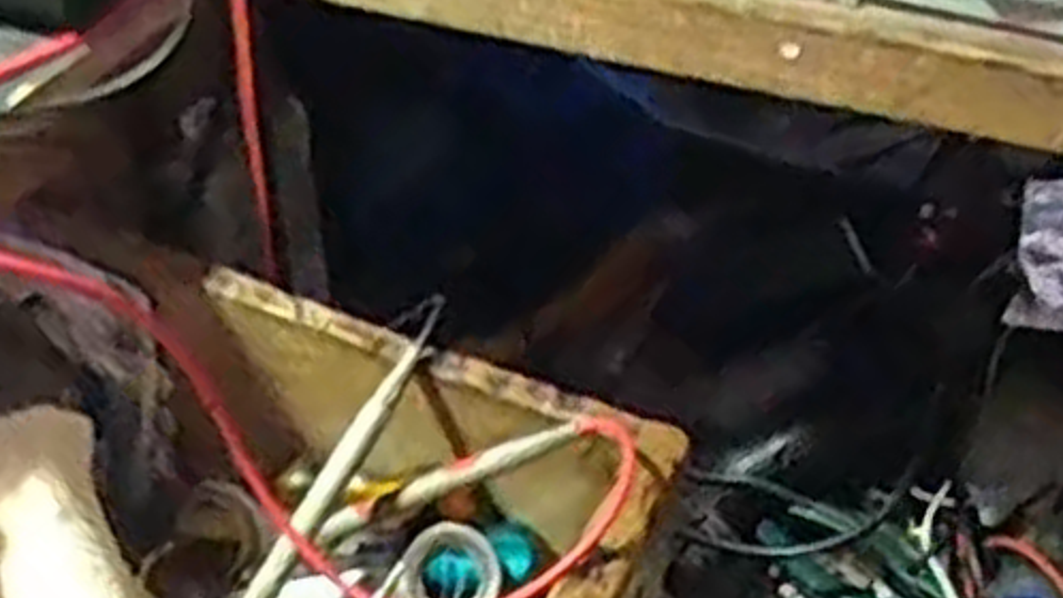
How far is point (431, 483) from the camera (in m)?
0.503
